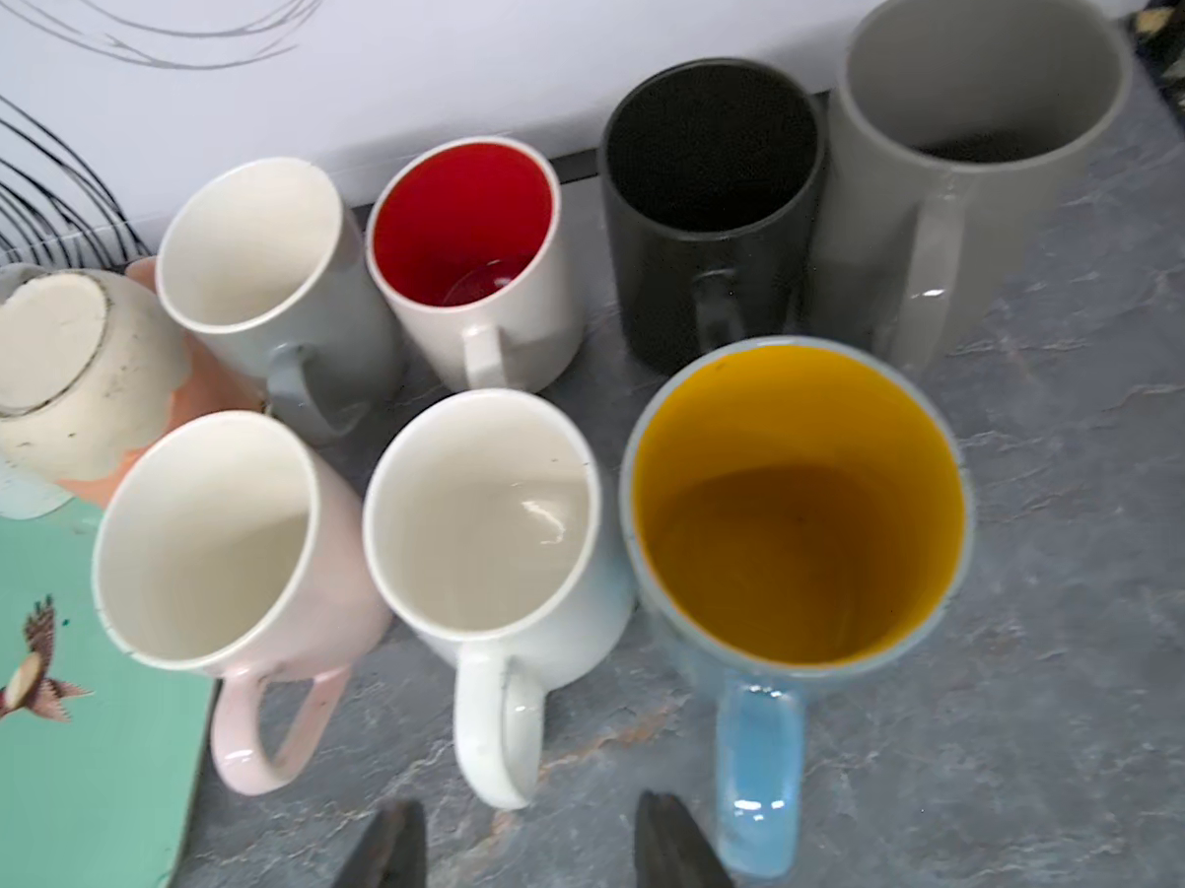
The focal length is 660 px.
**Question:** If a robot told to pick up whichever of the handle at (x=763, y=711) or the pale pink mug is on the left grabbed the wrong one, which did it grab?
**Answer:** the handle

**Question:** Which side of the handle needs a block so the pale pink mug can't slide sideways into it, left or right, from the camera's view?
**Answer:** left

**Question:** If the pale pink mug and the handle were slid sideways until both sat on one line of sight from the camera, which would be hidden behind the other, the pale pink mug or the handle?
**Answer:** the pale pink mug

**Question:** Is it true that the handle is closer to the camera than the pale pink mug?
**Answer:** yes

